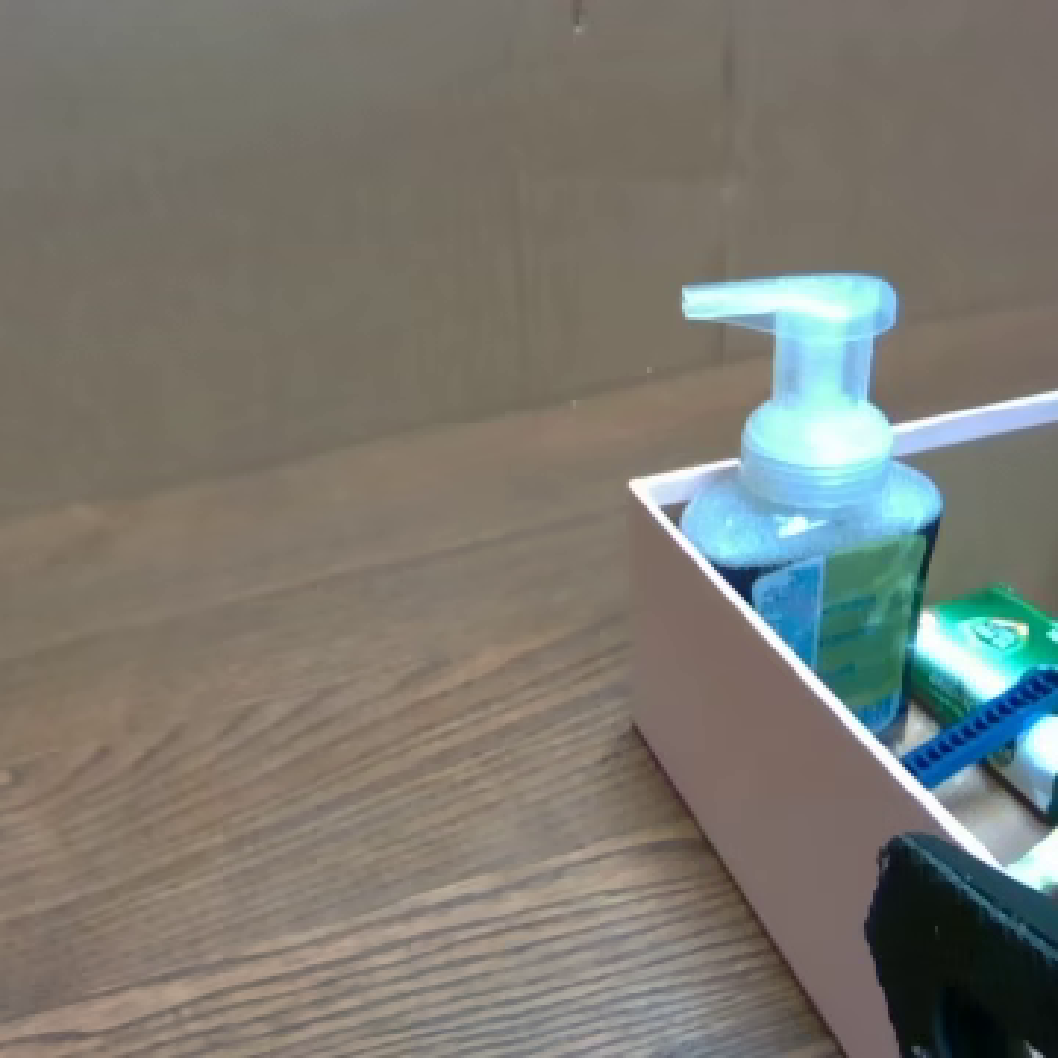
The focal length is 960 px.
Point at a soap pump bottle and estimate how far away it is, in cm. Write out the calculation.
Position in the image: (812, 527)
Opposite edges: (689, 503), (942, 506)
Apparent size = sqrt((942 - 689)^2 + (506 - 503)^2) = 253 px
Real size: about 7.6 cm
Distance from the camera = focal length * real size / apparent size = 960 * 7.6 / 253 = 28.8 cm
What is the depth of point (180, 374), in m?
0.589
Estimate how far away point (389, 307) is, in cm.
60.3
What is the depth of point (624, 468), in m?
0.554
